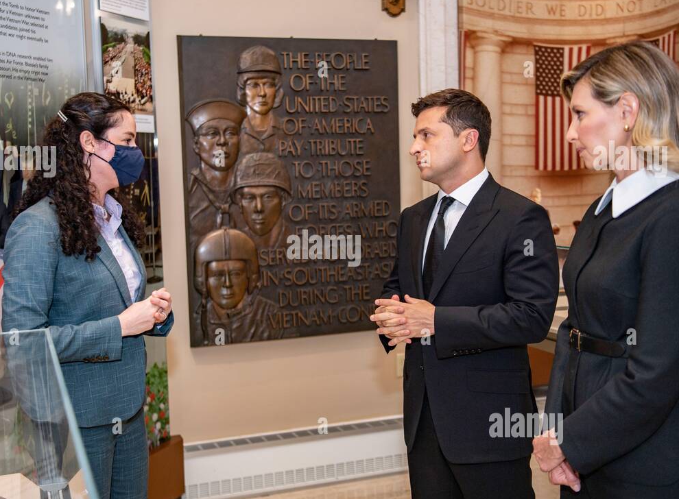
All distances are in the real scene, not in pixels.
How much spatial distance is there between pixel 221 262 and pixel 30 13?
182 centimetres

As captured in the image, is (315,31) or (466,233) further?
(315,31)

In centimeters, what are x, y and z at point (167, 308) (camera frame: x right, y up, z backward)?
(-57, -19, -239)

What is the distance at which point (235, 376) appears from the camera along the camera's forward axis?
4701 millimetres

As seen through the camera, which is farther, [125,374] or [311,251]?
[311,251]

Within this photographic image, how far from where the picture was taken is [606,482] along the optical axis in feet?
5.85

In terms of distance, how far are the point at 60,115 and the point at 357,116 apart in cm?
270

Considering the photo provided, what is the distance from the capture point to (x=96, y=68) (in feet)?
11.8

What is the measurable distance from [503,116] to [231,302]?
2.47 meters

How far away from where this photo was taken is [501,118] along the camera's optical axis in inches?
214

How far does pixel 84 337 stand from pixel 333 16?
10.8 ft

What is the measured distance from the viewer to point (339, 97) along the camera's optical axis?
4814mm

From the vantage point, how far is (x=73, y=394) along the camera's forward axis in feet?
7.29

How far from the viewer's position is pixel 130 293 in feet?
8.00

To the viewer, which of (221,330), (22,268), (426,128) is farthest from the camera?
(221,330)

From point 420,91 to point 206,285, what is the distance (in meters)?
1.97

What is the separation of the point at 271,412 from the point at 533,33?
11.0ft

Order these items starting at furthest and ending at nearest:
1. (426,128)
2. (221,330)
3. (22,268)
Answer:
(221,330), (426,128), (22,268)

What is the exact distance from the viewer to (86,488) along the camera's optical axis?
1082mm

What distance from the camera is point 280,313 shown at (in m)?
4.72

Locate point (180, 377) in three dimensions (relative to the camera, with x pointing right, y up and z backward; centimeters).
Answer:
(-102, -82, -458)

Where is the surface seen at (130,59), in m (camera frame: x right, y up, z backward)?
(-1.09, 0.99, -3.79)

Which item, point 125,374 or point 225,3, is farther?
point 225,3
